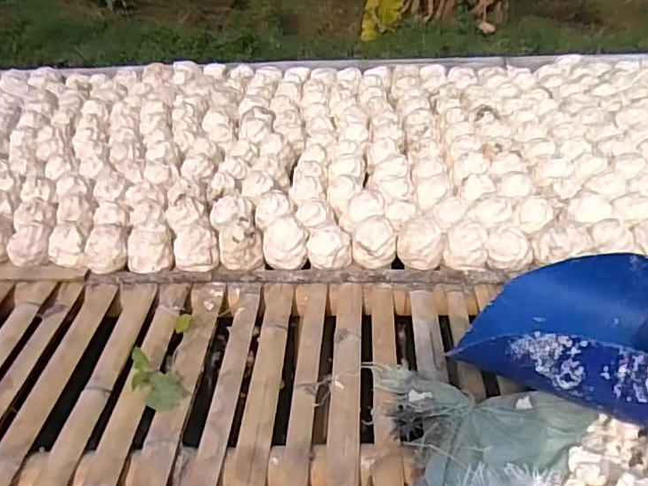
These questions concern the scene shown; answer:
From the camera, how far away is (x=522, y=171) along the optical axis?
1.27 m

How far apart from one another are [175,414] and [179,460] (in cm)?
8.0

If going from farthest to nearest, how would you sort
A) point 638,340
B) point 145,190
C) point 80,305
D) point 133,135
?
1. point 133,135
2. point 145,190
3. point 80,305
4. point 638,340

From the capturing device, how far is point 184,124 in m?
1.46

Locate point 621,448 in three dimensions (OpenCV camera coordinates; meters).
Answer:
(0.375, 0.259, 0.772)

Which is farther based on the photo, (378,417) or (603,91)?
(603,91)

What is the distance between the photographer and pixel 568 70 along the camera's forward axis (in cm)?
171.2

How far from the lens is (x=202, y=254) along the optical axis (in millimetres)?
1087

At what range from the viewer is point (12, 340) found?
3.187 ft

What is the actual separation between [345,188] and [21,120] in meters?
0.89

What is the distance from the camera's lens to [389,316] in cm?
102.2

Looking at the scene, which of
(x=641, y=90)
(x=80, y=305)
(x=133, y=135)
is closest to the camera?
(x=80, y=305)

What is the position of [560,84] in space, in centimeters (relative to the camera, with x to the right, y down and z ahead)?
(63.4, -42.8, 163.6)

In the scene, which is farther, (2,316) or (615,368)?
(2,316)

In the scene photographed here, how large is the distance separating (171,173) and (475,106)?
0.78 metres

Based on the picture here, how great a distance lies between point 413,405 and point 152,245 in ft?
1.84

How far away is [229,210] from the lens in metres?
1.14

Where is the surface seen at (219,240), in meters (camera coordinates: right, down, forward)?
(-0.198, -0.004, 1.109)

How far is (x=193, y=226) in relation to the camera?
108.9cm

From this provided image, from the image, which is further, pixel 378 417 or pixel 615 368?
pixel 378 417

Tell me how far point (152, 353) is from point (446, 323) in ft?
1.60

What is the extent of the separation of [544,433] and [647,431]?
0.436 feet

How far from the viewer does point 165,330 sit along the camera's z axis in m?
1.00
